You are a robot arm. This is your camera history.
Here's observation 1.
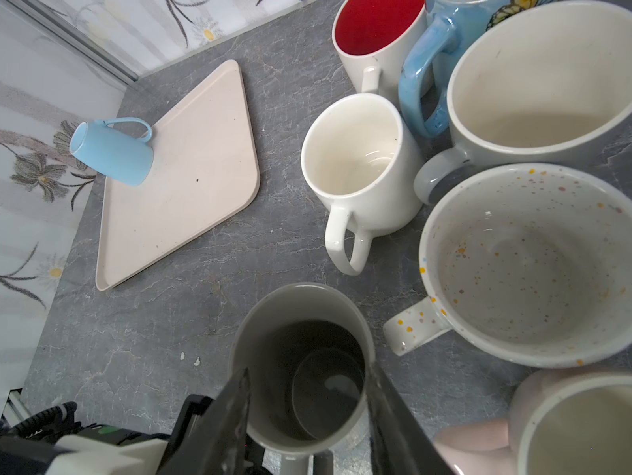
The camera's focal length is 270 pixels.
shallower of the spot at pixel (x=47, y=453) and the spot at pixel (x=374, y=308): The spot at pixel (x=47, y=453)
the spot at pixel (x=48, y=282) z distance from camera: 59 cm
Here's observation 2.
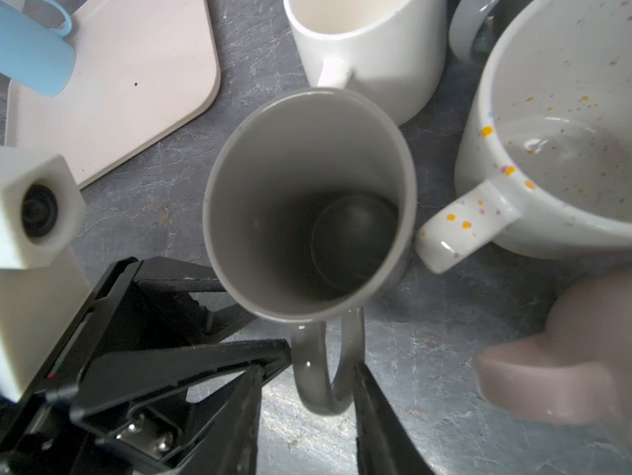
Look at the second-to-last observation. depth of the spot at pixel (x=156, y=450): 14 cm
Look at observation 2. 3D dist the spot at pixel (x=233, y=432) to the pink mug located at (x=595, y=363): 11 cm
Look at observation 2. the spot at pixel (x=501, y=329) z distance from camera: 16 cm
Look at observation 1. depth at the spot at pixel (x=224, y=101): 43 cm
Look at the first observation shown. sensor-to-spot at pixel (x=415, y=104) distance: 19 cm
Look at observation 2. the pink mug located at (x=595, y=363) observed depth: 9 cm
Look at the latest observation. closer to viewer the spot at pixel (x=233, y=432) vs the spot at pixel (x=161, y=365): The spot at pixel (x=233, y=432)
